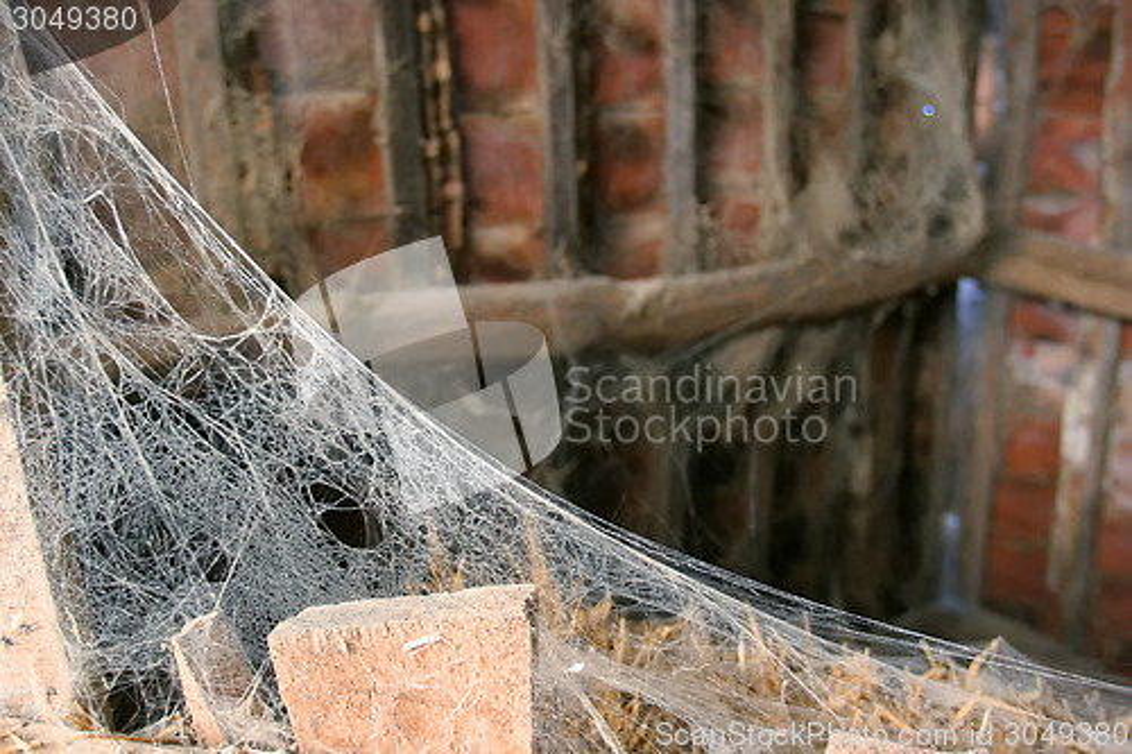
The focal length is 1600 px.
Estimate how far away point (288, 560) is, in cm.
305.9
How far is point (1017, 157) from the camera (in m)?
4.57
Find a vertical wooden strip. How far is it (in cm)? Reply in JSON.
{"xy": [1083, 476], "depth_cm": 456.6}
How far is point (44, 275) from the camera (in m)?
2.85
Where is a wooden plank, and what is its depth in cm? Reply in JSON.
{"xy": [700, 302], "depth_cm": 414.4}
